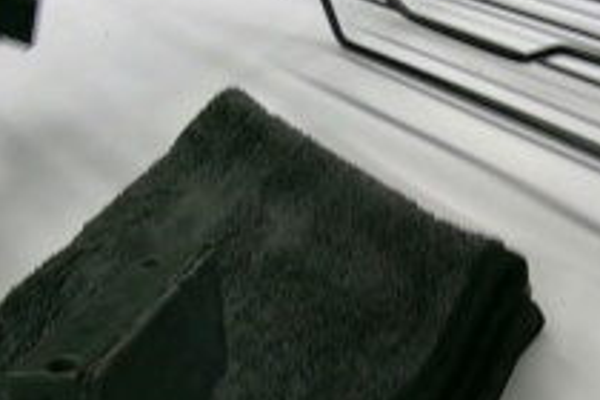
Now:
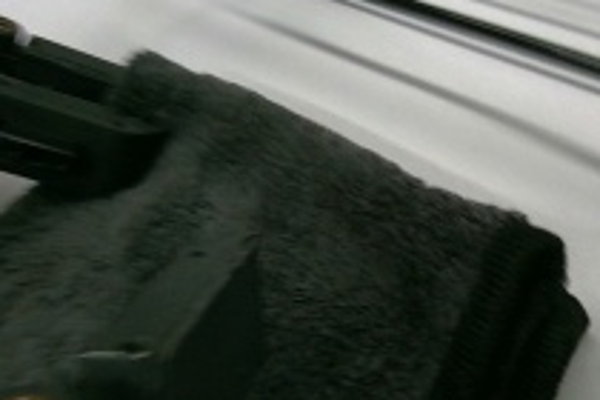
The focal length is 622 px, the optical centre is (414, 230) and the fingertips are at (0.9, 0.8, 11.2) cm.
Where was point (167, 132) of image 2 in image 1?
[237, 155]
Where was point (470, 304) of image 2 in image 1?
[460, 299]
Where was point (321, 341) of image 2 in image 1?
[353, 321]
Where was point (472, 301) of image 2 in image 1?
[462, 297]
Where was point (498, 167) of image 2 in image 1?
[489, 208]
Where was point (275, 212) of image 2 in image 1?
[322, 230]
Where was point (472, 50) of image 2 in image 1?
[476, 117]
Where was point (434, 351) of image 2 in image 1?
[433, 330]
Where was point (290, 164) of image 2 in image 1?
[335, 195]
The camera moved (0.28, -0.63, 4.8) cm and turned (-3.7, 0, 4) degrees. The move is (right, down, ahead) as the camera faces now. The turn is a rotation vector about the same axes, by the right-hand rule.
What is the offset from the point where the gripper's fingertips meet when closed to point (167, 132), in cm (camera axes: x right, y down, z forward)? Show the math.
Same point in image 1: (237, 155)
Lens distortion: small
Corrected for the turn = (237, 155) rotated by (3.7, 0, -4) degrees = (229, 127)
Disparity in x = 229 - 167 = 62 px
Pixels from centre = 229 - 414 = -185 px
Depth = (focal length * move right - pixels from centre * move ahead) / disparity = (622 * 0.28 - (-185) * 4.8) / 62 = (174.16 - (-888)) / 62 = 1062.16 / 62 = 17.1 cm
Right of the camera = (x - centre x) * depth / focal length = (167 - 414) * 17.1 / 622 = -6.8 cm
Down from the camera = (y - centre y) * depth / focal length = (132 - 230) * 17.1 / 622 = -2.7 cm
From the fingertips = (right, down, depth) - fingertips = (-6.8, -2.7, 17.1) - (0.9, 0.8, 11.2) = (-7.7, -3.5, 5.9) cm
Between the fingers? no
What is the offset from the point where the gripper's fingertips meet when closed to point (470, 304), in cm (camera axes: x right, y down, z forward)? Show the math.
Same point in image 1: (460, 299)
Lens distortion: small
Corrected for the turn = (460, 299) rotated by (3.7, 0, -4) degrees = (463, 255)
Disparity in y = 255 - 304 = -49 px
Pixels from centre = 255 - 230 = 25 px
Depth = (focal length * move down - pixels from centre * move ahead) / disparity = (622 * (-0.63) - 25 * 4.8) / (-49) = (-391.86 - 120) / (-49) = -511.86 / (-49) = 10.4 cm
Right of the camera = (x - centre x) * depth / focal length = (470 - 414) * 10.4 / 622 = 0.9 cm
Down from the camera = (y - centre y) * depth / focal length = (304 - 230) * 10.4 / 622 = 1.2 cm
From the fingertips = (right, down, depth) - fingertips = (0.9, 1.2, 10.4) - (0.9, 0.8, 11.2) = (0.0, 0.4, -0.8) cm
Between the fingers? yes
